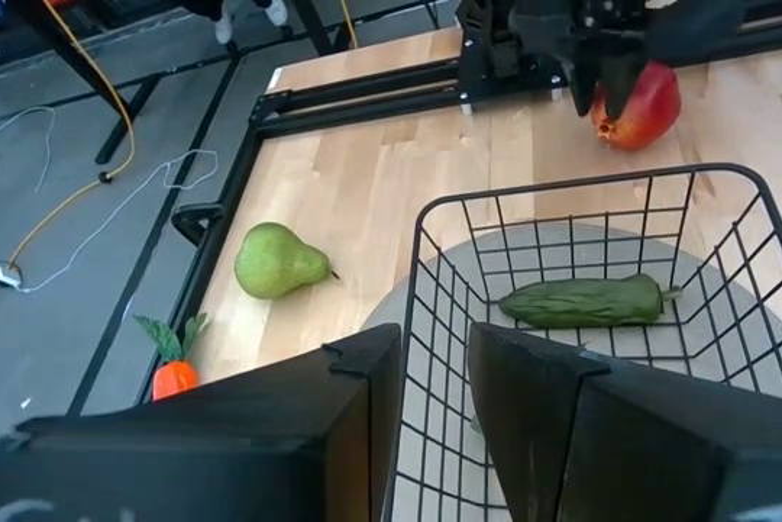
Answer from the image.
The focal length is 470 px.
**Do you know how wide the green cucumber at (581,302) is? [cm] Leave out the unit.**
4.0

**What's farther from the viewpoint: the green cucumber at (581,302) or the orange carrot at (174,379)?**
orange carrot

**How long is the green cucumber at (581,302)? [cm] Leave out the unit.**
14.3

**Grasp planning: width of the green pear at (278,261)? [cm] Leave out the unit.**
8.6

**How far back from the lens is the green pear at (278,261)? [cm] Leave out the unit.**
50.4

